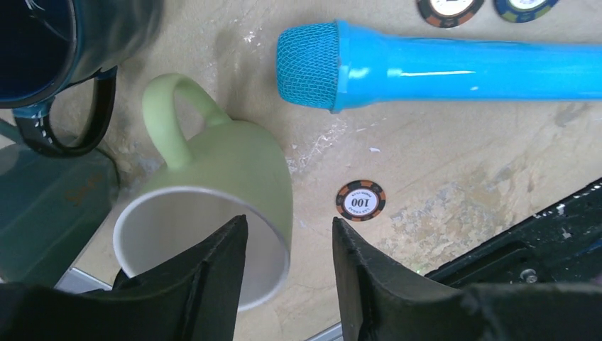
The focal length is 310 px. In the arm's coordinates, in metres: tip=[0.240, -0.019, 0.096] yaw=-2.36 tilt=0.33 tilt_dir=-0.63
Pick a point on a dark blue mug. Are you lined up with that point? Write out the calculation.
Dark blue mug: at (107, 35)
Spot straight below the gripper: (289, 223)
Offset right in the picture ≈ -0.078 m
Offset up in the picture ≈ 0.080 m
Picture right, in the arm's axes = (cos(yaw), sin(yaw)) = (cos(-2.36), sin(-2.36)) = (-0.710, -0.704)
Picture up, in the arm's axes = (-sin(yaw), cos(yaw)) = (0.704, -0.710)
Move = offset right × picture right + offset up × picture up = -0.078 × (-0.710, -0.704) + 0.080 × (0.704, -0.710) = (0.112, -0.002) m
New position = tip + move = (0.240, -0.019) + (0.112, -0.002) = (0.352, -0.021) m
Length of the move = √(0.112² + (-0.002)²) = 0.112 m
Lined up (within 0.02 m)? 0.112 ≥ 0.02, so no
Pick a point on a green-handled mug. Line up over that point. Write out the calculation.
Green-handled mug: at (222, 177)
Spot straight below the gripper: (289, 223)
Offset right in the picture ≈ -0.028 m
Offset up in the picture ≈ 0.027 m
Picture right, in the arm's axes = (cos(yaw), sin(yaw)) = (cos(-2.36), sin(-2.36)) = (-0.710, -0.704)
Picture up, in the arm's axes = (-sin(yaw), cos(yaw)) = (0.704, -0.710)
Move = offset right × picture right + offset up × picture up = -0.028 × (-0.710, -0.704) + 0.027 × (0.704, -0.710) = (0.039, 0.001) m
New position = tip + move = (0.240, -0.019) + (0.039, 0.001) = (0.279, -0.018) m
Length of the move = √(0.039² + 0.001²) = 0.039 m
Lined up before the move (within 0.02 m)? 0.039 ≥ 0.02, so no
